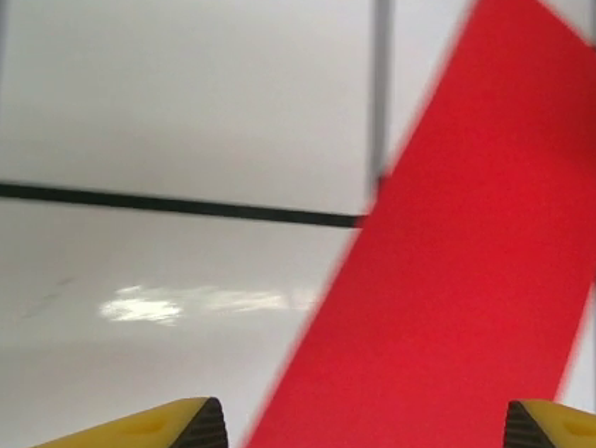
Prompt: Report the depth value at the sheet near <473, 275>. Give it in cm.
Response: roughly 17.7 cm

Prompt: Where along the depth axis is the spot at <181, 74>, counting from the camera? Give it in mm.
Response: roughly 146 mm

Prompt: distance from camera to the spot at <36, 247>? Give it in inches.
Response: roughly 5.1 in

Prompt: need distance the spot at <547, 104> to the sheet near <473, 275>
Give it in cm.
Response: roughly 7.2 cm

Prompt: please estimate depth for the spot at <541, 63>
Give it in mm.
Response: roughly 195 mm

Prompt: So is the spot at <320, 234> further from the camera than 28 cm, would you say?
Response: no

